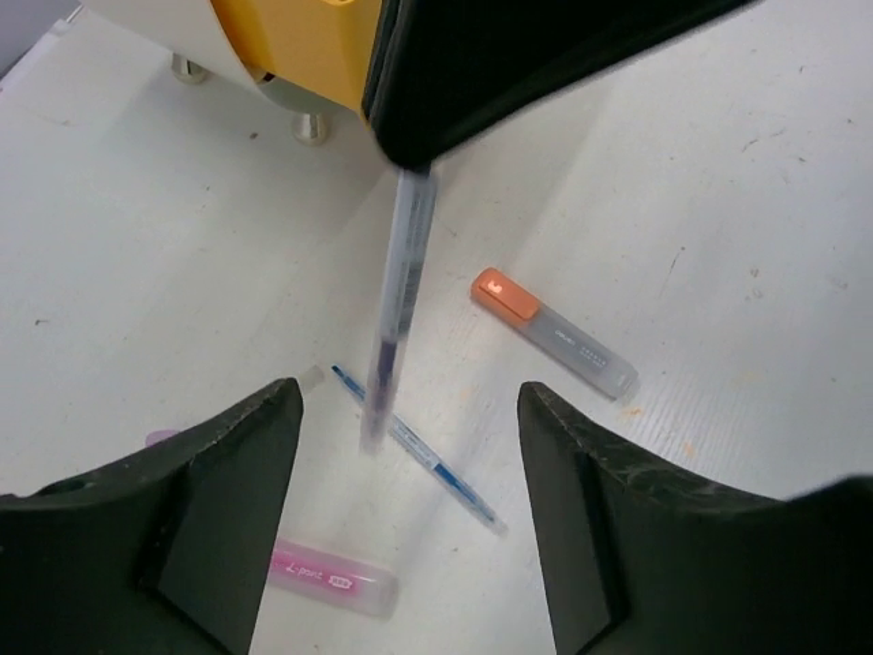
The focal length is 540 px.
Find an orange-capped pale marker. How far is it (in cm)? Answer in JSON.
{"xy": [495, 292], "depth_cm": 34.5}
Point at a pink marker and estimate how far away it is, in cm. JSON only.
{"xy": [329, 579], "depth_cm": 30.0}
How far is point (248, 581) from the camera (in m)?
0.111
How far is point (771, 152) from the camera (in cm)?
38.4
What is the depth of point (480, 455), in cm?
32.9
